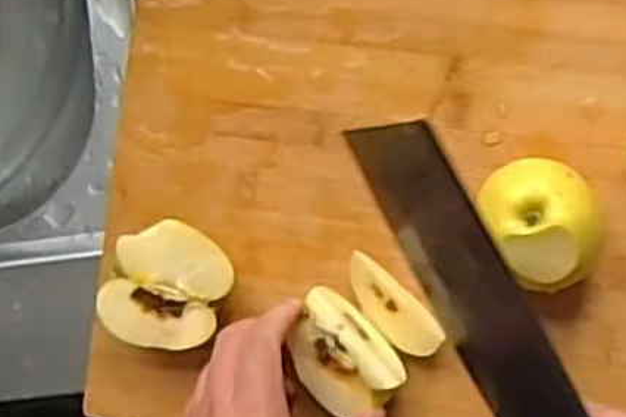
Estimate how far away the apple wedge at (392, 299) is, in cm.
51.1
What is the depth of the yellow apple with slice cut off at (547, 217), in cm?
48.2
